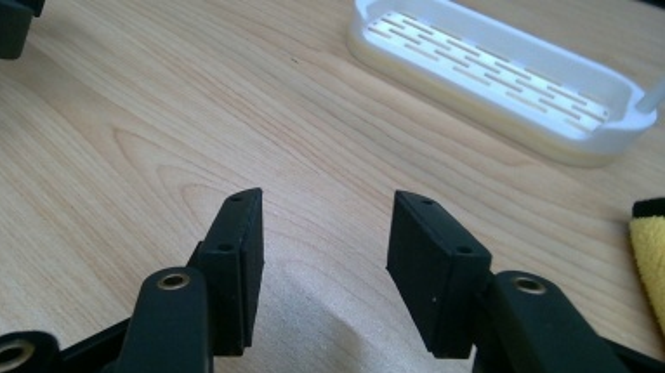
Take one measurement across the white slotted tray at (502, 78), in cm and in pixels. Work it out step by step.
Actual size: about 15.7 cm
Edges: (350, 21), (641, 134)
Size in pixels = sqrt((641 - 350)^2 + (134 - 21)^2) = 312 px
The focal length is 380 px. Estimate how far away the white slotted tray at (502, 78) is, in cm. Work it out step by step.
Distance from the camera = focal length * actual size / size in pixels = 380 * 15.7 / 312 = 19.1 cm
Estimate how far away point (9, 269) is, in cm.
11.9
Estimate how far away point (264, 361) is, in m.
0.111
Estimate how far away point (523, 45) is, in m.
0.220
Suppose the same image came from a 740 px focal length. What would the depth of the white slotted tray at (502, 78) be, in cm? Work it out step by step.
Distance from the camera = focal length * actual size / size in pixels = 740 * 15.7 / 312 = 37.2 cm
